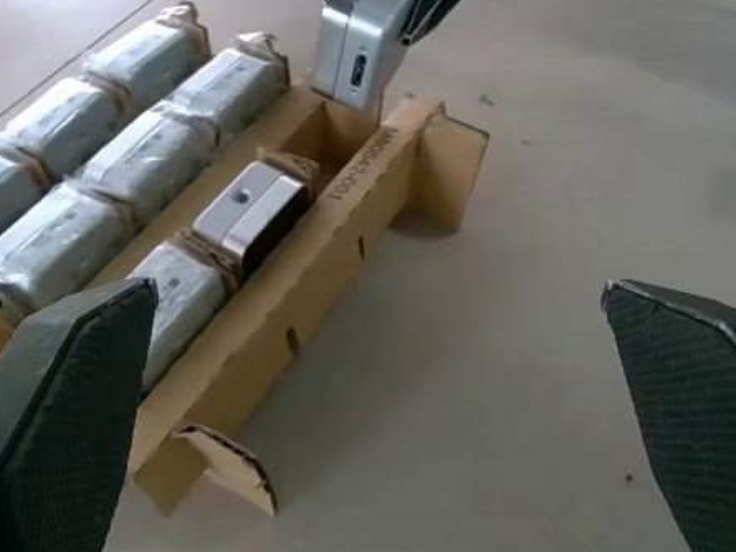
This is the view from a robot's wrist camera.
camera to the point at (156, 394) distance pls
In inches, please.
7.2
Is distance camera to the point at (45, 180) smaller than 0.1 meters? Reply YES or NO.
NO
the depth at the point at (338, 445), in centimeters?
21.1
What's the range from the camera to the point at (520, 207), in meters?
0.273
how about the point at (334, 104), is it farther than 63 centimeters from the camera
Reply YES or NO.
NO
